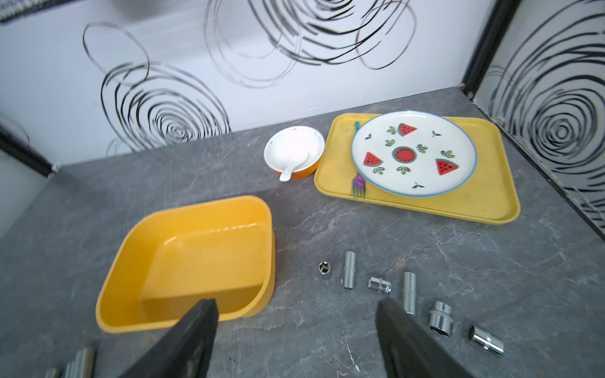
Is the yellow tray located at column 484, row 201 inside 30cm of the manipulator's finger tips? no
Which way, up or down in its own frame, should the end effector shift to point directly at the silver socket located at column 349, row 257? The gripper should go down.
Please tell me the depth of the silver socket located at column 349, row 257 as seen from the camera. Its depth is about 30.7cm.
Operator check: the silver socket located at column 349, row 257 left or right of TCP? My answer: right.
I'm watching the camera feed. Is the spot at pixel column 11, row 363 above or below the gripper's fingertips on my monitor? The spot at pixel column 11, row 363 appears below the gripper's fingertips in the shot.
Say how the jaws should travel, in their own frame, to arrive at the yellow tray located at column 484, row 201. You'd move 28.9cm right, 7.5cm down and 22.4cm forward.
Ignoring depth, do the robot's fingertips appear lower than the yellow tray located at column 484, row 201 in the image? Yes.
